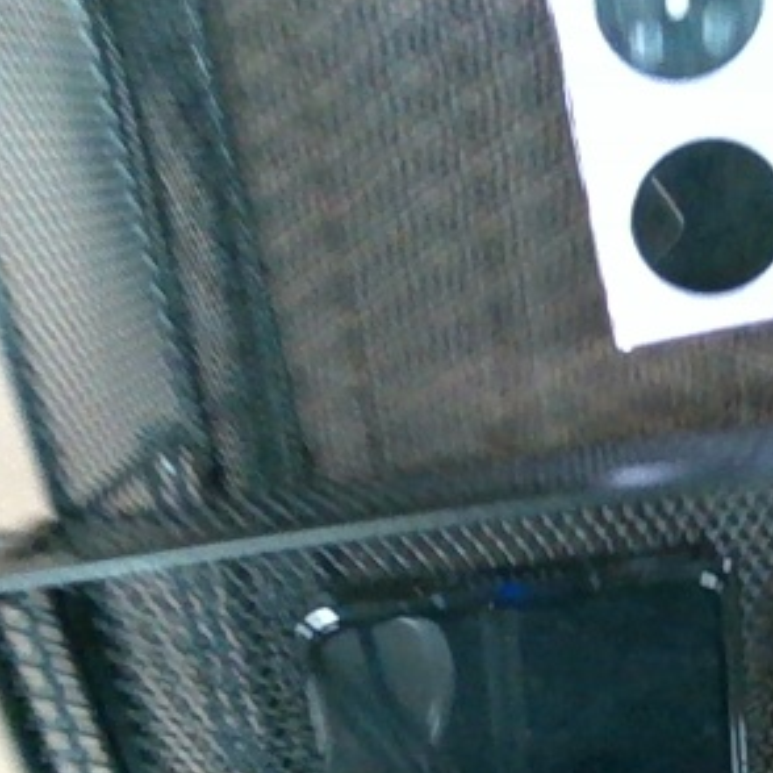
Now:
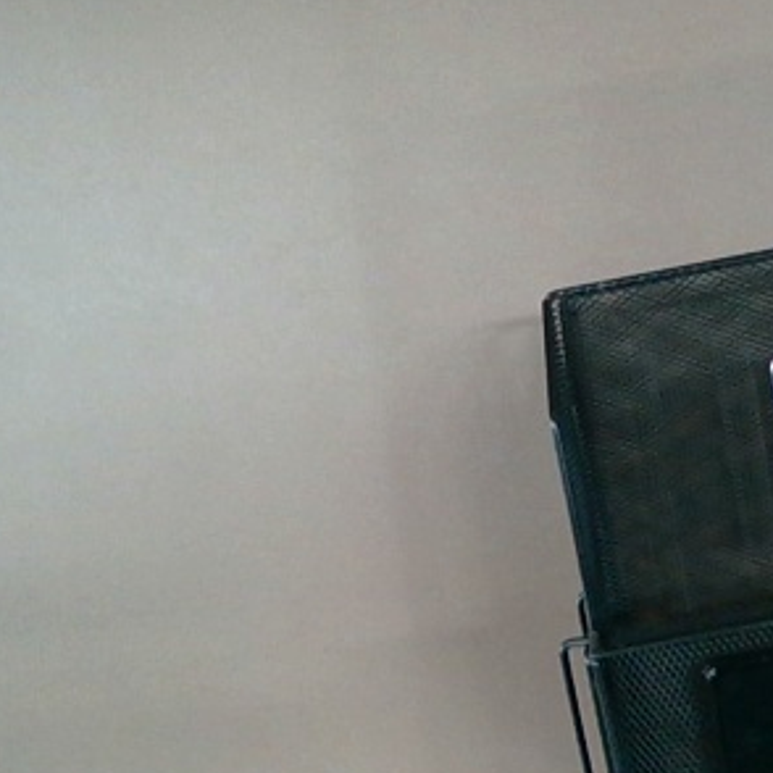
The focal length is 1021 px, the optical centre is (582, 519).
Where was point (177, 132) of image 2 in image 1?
out of view
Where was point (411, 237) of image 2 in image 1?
out of view
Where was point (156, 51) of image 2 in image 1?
out of view
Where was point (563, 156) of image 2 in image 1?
out of view
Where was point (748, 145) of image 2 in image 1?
out of view
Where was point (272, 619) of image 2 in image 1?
out of view
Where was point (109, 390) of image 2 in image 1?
out of view
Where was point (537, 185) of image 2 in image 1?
out of view
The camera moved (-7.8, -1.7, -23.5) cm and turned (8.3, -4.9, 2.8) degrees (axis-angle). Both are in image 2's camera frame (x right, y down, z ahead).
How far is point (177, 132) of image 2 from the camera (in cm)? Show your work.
Match in image 1: out of view, so can't triangulate
Depth by eye ≈ 49.8 cm
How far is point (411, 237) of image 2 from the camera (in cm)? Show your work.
Match in image 1: out of view, so can't triangulate
Depth by eye ≈ 50.4 cm
